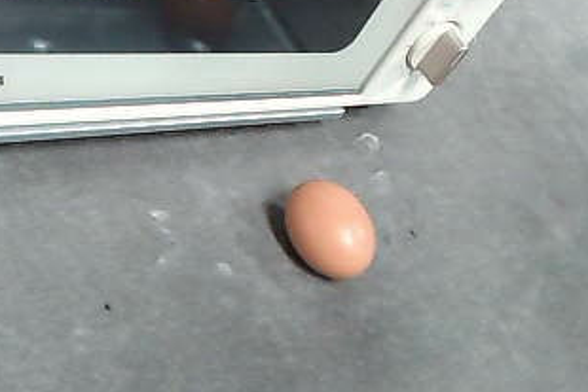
Question: I'm curious how wide the egg at 330,228 is.
(1) 0.05 m
(2) 0.08 m
Answer: 1

Question: What's the range from the camera to the egg at 330,228?
(1) 0.15 m
(2) 0.26 m
(3) 0.09 m
(4) 0.46 m
Answer: 4

